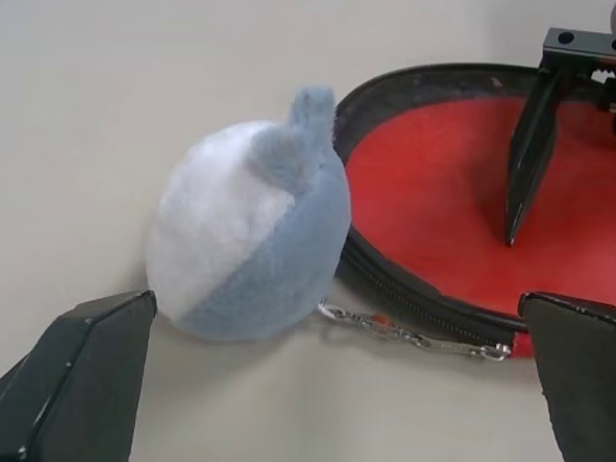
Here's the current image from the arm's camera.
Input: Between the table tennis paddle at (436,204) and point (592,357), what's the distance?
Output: 6.3in
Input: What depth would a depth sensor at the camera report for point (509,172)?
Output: 9.0in
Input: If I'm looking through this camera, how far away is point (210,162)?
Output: 6.8in
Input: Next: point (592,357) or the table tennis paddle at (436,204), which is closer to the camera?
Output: point (592,357)
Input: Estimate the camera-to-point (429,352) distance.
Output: 7.9in
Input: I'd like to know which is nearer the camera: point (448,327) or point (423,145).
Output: point (448,327)
